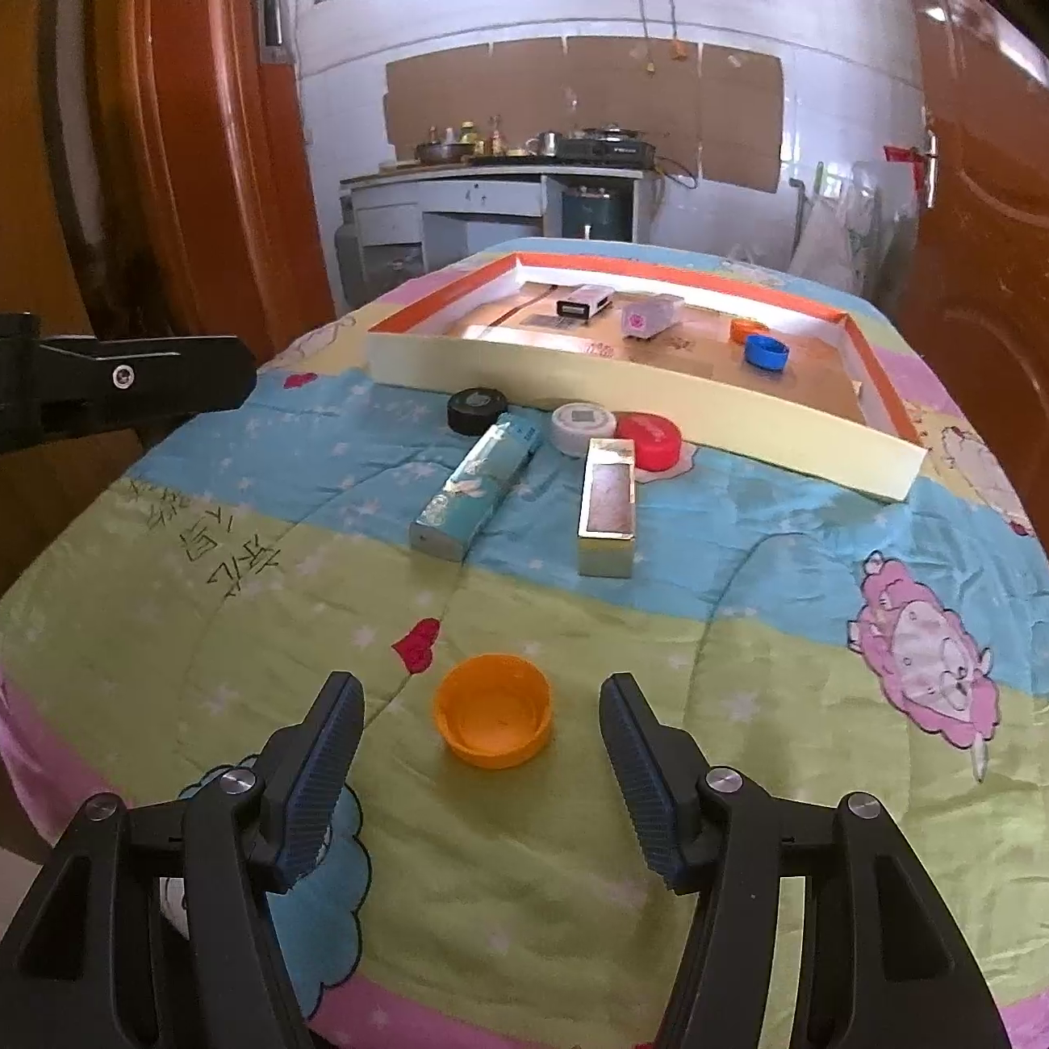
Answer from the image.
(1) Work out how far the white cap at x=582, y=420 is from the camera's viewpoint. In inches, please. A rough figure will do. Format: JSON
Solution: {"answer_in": 8}
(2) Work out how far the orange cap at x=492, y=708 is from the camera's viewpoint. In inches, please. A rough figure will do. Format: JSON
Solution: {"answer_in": 5}
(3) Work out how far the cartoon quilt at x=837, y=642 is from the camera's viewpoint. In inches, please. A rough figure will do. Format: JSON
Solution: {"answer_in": 5}
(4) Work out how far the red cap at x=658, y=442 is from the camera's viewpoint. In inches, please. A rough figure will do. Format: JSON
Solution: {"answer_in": 8}
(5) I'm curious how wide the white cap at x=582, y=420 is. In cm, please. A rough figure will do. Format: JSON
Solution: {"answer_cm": 3}
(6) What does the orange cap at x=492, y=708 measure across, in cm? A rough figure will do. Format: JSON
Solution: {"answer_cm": 3}
